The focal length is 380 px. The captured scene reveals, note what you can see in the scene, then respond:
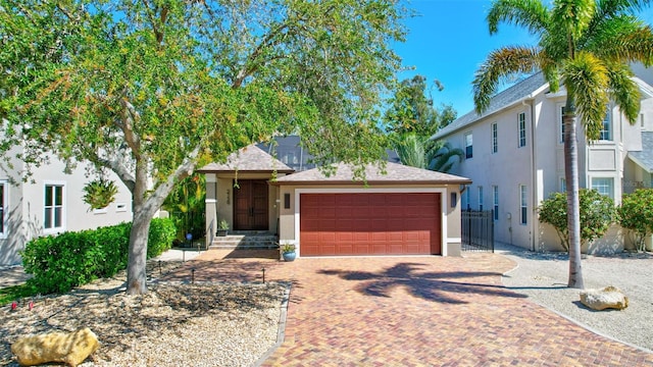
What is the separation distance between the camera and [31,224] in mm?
12555

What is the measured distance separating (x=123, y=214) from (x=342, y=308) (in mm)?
14774

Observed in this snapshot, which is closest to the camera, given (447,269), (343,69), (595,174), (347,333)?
(347,333)

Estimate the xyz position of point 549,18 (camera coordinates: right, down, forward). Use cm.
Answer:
(570, -421, 960)

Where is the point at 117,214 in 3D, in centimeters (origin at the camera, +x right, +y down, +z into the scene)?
(-997, 149, 1794)

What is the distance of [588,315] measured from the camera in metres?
7.47

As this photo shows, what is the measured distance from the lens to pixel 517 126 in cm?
1673

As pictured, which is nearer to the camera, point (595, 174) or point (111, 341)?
point (111, 341)

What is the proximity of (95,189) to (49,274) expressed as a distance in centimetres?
692

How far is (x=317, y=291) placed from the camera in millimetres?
9352

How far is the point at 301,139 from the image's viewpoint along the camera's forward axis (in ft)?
26.4

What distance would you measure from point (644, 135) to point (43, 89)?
22831 millimetres

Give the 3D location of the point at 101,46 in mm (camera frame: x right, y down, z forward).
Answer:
(-3340, -2037, 5574)

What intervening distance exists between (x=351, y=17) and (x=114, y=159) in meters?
6.27

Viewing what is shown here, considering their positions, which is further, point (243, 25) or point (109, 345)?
point (243, 25)

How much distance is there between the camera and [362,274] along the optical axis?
36.4 feet

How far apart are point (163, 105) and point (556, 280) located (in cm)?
1063

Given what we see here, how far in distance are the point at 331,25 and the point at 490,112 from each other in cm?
1311

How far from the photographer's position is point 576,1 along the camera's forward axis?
27.6 feet

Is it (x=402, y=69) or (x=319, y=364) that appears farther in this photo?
(x=402, y=69)

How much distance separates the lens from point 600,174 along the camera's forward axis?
1502cm

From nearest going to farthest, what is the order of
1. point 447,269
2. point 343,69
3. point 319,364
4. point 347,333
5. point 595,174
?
point 319,364 < point 347,333 < point 343,69 < point 447,269 < point 595,174

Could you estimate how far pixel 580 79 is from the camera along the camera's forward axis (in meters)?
8.41
